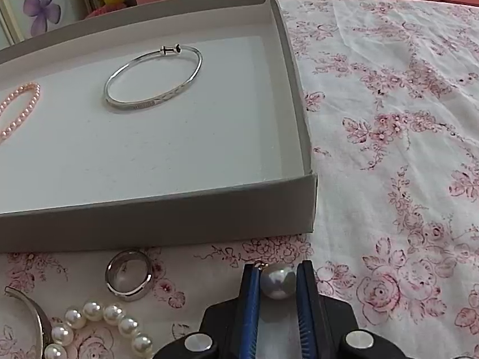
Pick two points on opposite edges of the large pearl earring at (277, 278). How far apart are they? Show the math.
Real size: about 1.3 cm
Edge pixels: (277, 263), (277, 299)
Apparent size = 299 - 263 = 36 px
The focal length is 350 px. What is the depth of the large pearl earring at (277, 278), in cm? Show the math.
Depth = focal length * real size / apparent size = 350 * 1.3 / 36 = 12.6 cm
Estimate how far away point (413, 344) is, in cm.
11.0
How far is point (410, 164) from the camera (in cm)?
16.5
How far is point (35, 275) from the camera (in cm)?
13.4
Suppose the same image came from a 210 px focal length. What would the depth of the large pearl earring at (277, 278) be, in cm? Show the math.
Depth = focal length * real size / apparent size = 210 * 1.3 / 36 = 7.6 cm
